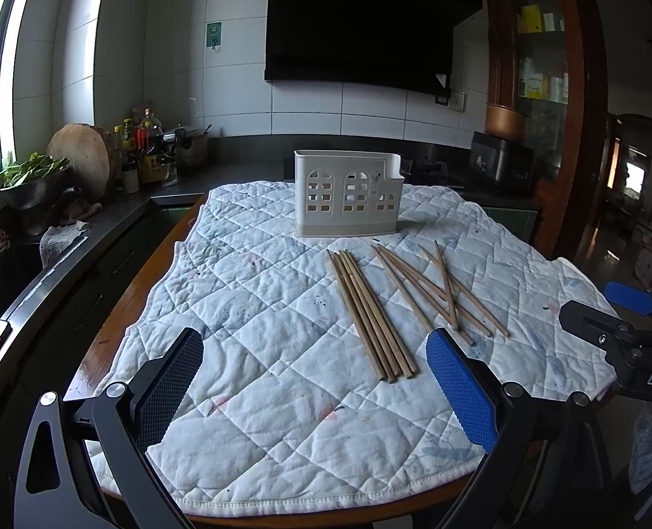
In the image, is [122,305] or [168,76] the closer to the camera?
[122,305]

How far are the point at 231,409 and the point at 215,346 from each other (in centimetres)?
7.9

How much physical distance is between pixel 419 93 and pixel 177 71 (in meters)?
1.197

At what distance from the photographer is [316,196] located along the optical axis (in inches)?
17.87

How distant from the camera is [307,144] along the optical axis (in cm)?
122.6

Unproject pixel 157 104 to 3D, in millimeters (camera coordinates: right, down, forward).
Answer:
(-815, -771, 1008)

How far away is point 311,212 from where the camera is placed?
0.467 metres

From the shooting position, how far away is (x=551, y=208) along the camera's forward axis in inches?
36.63

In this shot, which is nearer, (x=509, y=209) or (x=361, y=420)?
(x=361, y=420)

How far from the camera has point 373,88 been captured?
113.5 cm

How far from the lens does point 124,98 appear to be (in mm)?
802

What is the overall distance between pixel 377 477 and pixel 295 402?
0.095 m

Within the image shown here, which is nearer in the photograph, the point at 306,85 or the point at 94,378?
the point at 94,378

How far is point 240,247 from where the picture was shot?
0.450 metres

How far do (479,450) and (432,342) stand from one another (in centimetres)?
16.1

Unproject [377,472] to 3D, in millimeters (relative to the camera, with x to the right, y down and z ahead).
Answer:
(40, 156, 164)

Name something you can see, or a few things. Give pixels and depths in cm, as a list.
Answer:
- white quilted cloth [266,367]: 25.0 cm
- round chopping board [83,154]: 58.0 cm
- round wooden table [99,344]: 24.5 cm
- white perforated utensil holder [348,199]: 46.5 cm

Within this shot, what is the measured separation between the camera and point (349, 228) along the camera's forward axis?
492 mm
